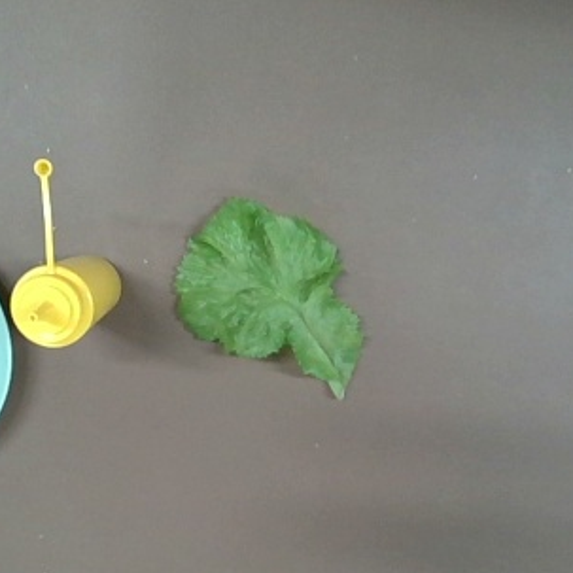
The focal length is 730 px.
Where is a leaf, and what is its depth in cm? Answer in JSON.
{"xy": [260, 269], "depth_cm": 52.9}
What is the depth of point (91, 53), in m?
0.52
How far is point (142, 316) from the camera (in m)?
0.56
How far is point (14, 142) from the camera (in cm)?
53.3
